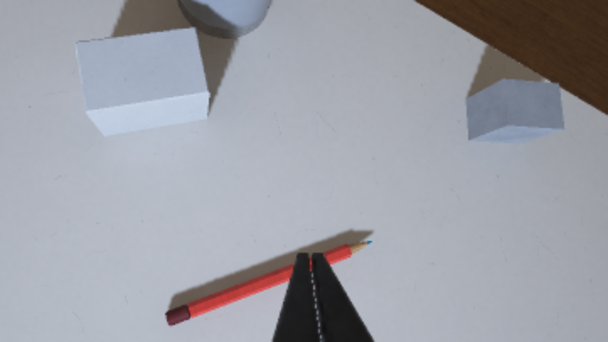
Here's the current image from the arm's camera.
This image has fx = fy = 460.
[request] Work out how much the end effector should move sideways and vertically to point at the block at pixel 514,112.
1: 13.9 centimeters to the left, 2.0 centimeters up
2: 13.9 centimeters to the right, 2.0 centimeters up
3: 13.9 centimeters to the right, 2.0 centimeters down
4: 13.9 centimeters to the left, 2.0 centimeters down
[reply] 2
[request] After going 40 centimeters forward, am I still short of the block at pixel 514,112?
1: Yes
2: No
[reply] 2
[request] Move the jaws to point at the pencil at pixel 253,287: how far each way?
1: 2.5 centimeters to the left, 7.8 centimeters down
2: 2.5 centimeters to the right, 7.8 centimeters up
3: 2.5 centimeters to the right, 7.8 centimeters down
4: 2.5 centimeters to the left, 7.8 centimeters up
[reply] 1
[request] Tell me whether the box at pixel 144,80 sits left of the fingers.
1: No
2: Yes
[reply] 2
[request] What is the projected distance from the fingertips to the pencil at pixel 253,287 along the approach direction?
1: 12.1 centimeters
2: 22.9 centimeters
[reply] 1
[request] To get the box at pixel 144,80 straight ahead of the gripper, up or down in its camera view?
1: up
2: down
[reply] 1
